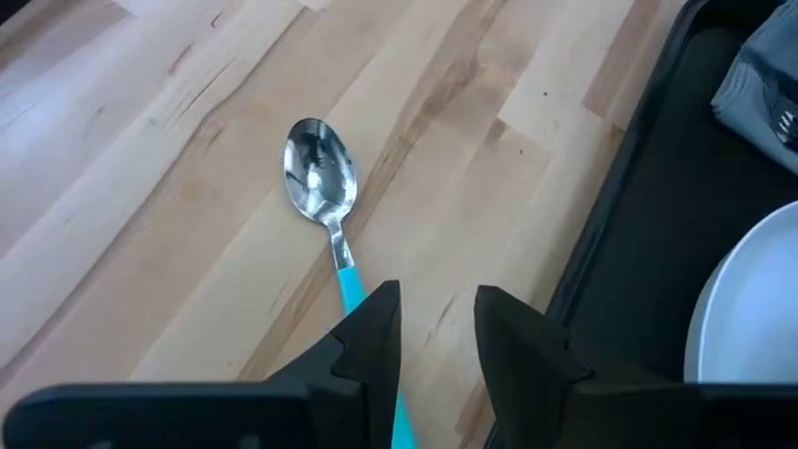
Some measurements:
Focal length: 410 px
**Lateral offset, tool tip to the spoon? Report lengths in m.**
Left by 0.058 m

**From the fingertips, how far forward (along the gripper axis) is the spoon? Report lengths in m.**
0.127 m

**in gripper frame, up/down to the spoon? Report lengths in m.**
Up by 0.013 m

